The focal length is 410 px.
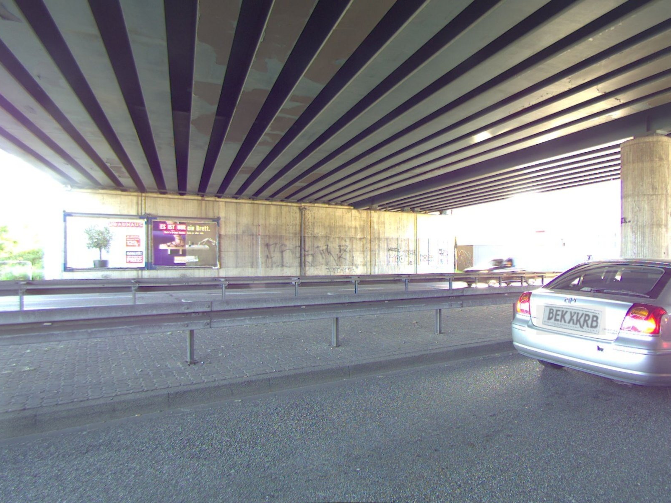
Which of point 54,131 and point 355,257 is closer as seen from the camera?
point 54,131

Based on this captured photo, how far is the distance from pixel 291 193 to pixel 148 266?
9.36 meters

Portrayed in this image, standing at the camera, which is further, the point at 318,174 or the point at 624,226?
the point at 318,174

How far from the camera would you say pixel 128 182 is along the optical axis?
22.2 meters

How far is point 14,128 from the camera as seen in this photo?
12.8 m

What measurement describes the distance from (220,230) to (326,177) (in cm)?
820

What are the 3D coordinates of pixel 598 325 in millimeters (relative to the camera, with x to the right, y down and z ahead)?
(2663, 717, 4088)

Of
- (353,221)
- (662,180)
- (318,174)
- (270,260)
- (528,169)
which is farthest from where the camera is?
(353,221)

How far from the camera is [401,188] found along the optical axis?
88.4ft

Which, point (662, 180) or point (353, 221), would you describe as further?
point (353, 221)

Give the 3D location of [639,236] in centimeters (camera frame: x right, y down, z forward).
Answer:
(898, -44, 1189)

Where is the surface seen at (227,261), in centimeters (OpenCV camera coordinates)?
(-653, 59, 2540)

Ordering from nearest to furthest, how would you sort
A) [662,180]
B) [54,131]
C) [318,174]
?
[662,180] → [54,131] → [318,174]

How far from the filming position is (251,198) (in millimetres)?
26370

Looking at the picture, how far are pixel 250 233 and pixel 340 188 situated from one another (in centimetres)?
635

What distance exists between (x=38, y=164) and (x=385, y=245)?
2113cm

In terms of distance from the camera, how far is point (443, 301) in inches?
256

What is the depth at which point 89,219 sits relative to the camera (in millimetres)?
21949

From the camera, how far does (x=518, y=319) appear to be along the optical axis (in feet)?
15.9

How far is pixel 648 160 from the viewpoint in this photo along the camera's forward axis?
38.6 ft

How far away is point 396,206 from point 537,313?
2928cm

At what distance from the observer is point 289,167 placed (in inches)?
726

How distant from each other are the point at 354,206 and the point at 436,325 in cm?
2314
